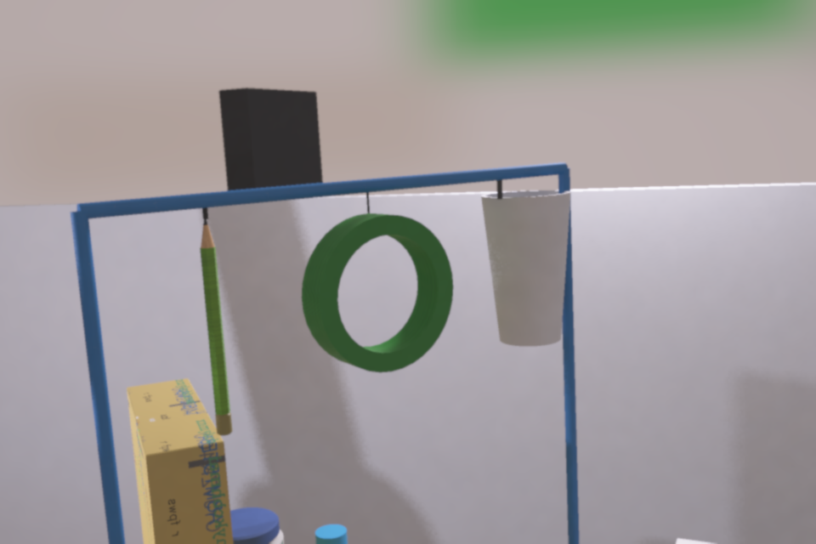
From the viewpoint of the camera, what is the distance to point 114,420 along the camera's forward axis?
4.666 feet

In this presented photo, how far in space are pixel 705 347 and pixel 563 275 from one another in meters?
0.48

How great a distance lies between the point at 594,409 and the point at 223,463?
24.33 inches

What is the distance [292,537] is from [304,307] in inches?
34.82

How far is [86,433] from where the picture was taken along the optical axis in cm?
145.0

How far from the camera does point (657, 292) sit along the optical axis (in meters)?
1.05

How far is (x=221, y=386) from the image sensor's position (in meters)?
0.51

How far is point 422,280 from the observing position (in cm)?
58.3

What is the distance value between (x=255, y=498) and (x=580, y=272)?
63.1 centimetres

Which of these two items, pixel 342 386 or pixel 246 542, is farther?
pixel 342 386

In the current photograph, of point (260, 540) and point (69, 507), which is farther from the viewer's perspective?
point (69, 507)

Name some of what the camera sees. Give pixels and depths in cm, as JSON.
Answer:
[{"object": "pencil", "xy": [215, 332], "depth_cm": 50.7}]

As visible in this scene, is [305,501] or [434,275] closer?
[434,275]

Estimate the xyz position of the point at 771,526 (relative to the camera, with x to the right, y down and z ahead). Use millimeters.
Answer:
(445, 312, 1050)

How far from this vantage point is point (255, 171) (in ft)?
11.59

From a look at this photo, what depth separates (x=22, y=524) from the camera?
1.54 m

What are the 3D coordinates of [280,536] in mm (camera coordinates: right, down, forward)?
(-126, 261, 847)

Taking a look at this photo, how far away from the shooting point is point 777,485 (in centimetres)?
103.9
